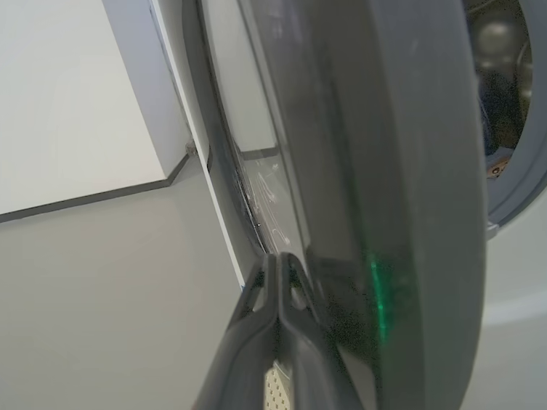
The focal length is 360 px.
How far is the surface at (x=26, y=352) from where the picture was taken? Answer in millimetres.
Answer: It's about 772 millimetres away.
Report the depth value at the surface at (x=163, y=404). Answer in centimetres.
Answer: Looks like 59 centimetres.
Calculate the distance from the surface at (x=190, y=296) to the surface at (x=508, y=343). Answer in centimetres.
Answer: That's roughly 68 centimetres.
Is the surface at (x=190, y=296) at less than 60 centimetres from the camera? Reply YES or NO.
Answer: NO.
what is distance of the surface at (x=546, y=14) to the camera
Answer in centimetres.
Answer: About 20 centimetres from the camera.
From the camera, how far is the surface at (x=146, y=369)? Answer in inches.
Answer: The surface at (x=146, y=369) sits about 26 inches away.
